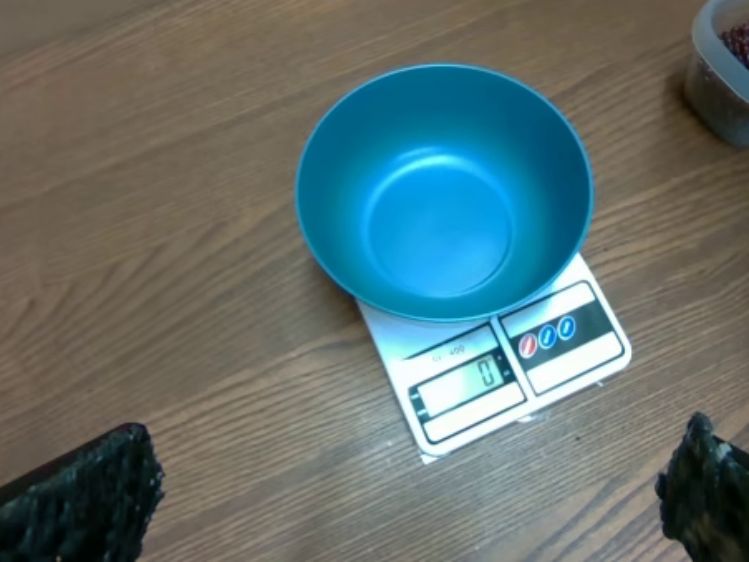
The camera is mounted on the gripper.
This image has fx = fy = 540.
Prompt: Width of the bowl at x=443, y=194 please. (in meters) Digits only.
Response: 0.166

